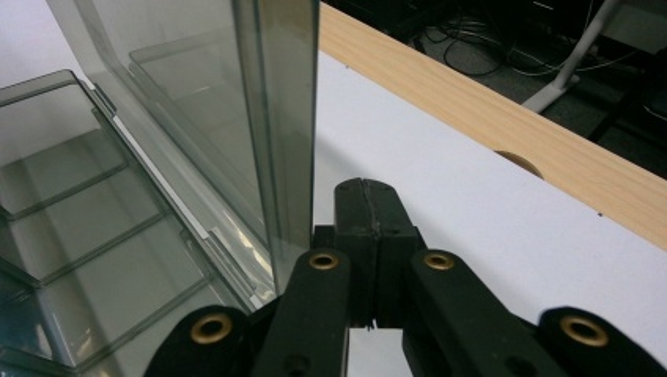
(1) Of the surface at (128,259) and the wooden strip at (504,134), which sits deeper in the scene?
Solution: the wooden strip at (504,134)
(2) Which has more distance from the camera: the surface at (74,176) or the surface at (422,74)?
Solution: the surface at (422,74)
(3) Which has more distance from the camera: the surface at (439,162) or the surface at (205,294)?
Solution: the surface at (439,162)
(4) How far away from the viewer does the surface at (493,179) sit?
Solution: 20.5cm
(5) distance from camera to the surface at (361,162)?
Solution: 21.3cm
